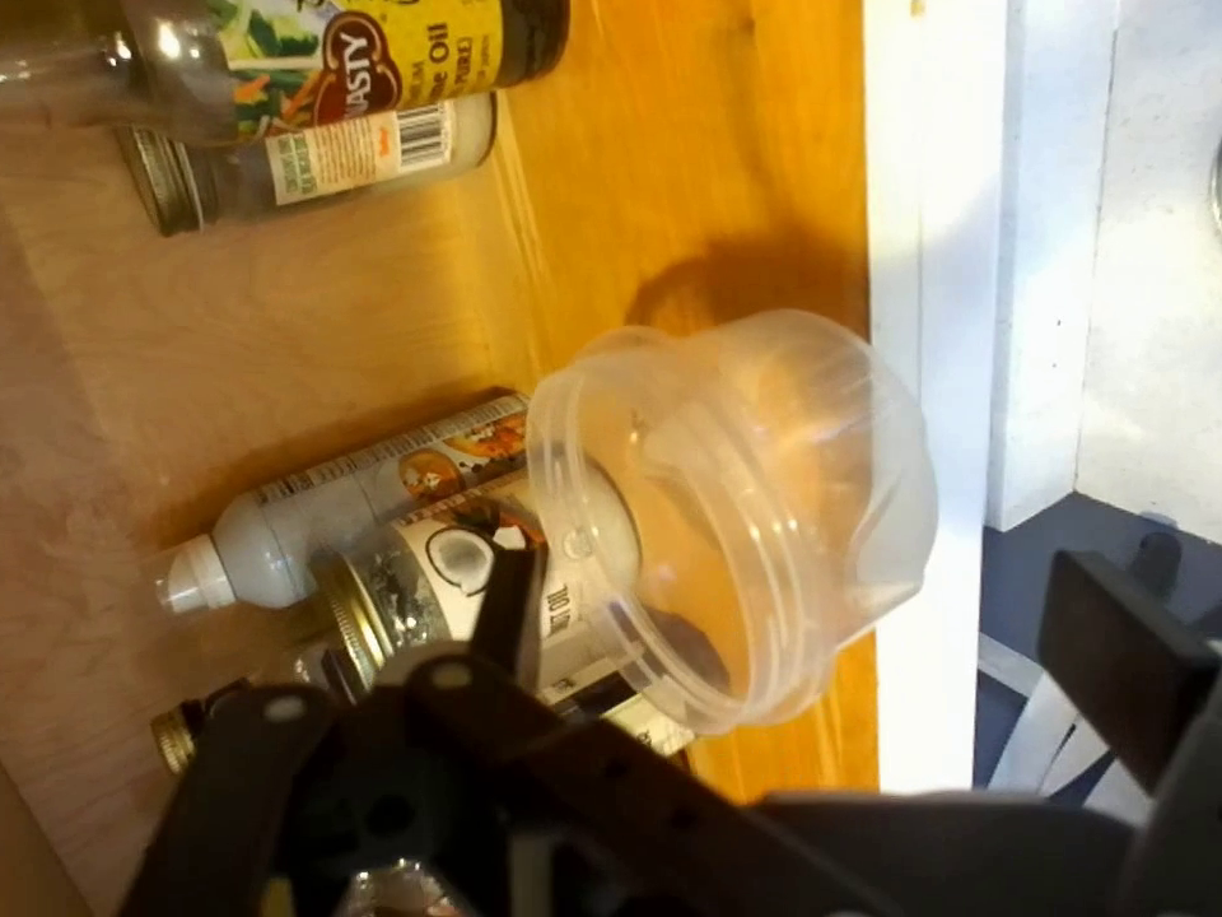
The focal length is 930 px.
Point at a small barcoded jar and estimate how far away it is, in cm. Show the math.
Pixel: (316, 167)
Endpoints: (136, 182), (489, 150)
Apparent size = √((489 - 136)² + (182 - 150)²) = 354 px
True size ≈ 14.0 cm
Depth = focal length × true size / apparent size = 930 × 14.0 / 354 = 36.8 cm
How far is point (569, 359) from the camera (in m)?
0.425
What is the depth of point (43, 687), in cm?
43.8
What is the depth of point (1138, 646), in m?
0.129
